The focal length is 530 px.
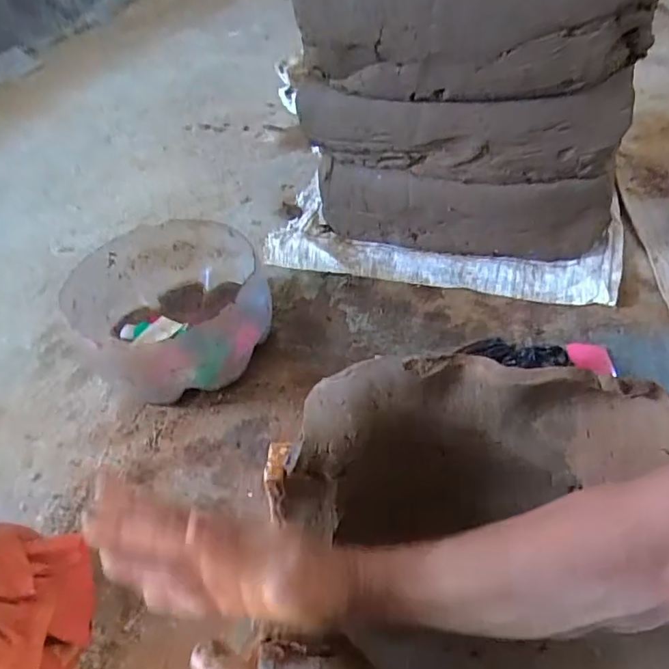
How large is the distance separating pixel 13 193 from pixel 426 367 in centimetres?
106.6

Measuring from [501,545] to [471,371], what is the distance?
14.5 cm

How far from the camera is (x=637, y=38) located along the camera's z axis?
55.1cm

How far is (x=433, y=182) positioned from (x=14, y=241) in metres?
0.766

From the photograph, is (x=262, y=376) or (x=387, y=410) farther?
(x=262, y=376)

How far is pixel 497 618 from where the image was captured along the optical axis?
32.1cm

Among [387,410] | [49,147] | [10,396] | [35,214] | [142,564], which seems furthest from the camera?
[49,147]

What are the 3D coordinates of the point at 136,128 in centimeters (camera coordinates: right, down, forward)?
(-49.4, -51.3, 135.3)

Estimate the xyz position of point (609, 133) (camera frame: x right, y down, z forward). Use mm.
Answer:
(322, -235, 621)

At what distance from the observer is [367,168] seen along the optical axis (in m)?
0.762

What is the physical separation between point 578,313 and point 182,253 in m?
0.553

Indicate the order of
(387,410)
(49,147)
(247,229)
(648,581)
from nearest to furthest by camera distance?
(648,581), (387,410), (247,229), (49,147)

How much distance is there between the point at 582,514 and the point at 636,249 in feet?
1.824

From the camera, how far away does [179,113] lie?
1386mm

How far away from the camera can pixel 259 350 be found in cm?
71.7

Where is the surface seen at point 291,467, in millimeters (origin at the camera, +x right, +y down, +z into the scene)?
(-34, 105, 419)

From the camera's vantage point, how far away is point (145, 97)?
4.667 feet

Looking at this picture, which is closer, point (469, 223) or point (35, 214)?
point (469, 223)

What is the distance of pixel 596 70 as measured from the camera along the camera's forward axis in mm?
569

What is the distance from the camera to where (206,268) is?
78.6cm

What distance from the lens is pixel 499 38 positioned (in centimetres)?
55.0

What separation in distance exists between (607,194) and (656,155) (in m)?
0.320

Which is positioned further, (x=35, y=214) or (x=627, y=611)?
(x=35, y=214)
